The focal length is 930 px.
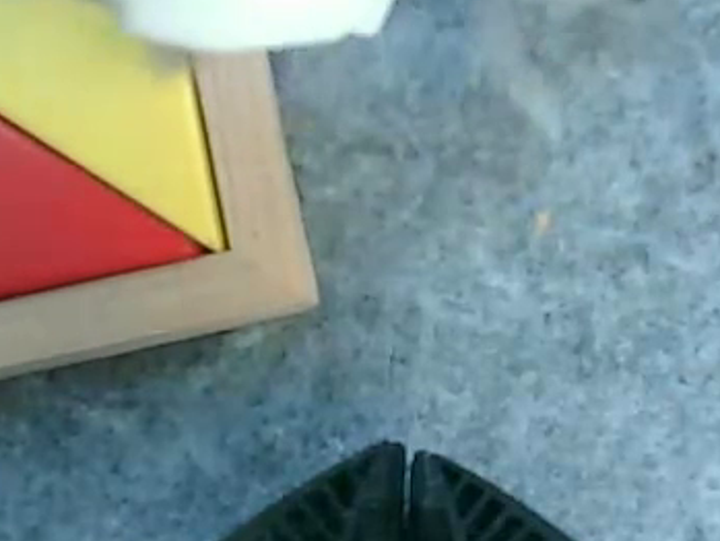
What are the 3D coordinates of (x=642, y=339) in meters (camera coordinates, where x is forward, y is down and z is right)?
(0.135, 0.010, 0.042)

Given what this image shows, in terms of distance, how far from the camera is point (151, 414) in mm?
141

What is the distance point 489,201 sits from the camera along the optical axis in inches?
5.54

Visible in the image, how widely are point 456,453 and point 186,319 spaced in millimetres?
43

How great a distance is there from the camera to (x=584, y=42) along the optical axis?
14.4 centimetres

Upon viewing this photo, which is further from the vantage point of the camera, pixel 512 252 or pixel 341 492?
pixel 512 252

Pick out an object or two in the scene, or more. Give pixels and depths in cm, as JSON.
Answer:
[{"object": "yellow triangle", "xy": [79, 81], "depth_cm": 14.1}]

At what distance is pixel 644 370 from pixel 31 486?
0.091 meters

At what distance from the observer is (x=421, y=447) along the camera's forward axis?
136 mm

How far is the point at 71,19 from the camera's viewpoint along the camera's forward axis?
14.3 cm

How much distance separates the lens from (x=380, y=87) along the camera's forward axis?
0.478ft

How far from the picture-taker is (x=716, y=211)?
0.448ft

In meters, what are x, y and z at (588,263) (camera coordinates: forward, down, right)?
(0.138, -0.001, 0.034)

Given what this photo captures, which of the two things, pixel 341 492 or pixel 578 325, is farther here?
pixel 578 325

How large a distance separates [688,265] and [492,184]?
3.2 cm

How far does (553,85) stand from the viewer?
0.143 metres
